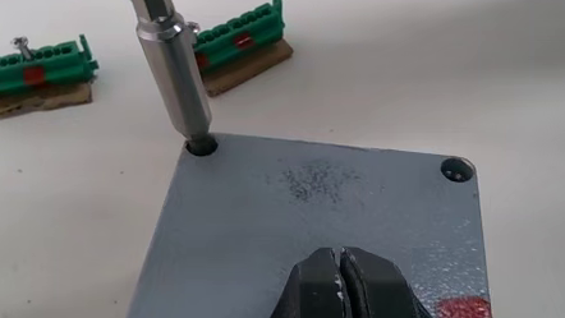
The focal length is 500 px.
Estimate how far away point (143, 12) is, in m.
0.096
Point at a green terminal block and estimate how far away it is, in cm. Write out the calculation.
Location: (225, 42)
Endpoints: (232, 19), (249, 53)
Span in pixels = √((249 − 232)² + (53 − 19)²) = 38 px
True span ≈ 1.5 cm
Depth = focal length × true span / span in pixels = 500 × 1.5 / 38 = 19.7 cm
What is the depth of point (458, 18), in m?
0.250
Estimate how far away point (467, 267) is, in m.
0.107
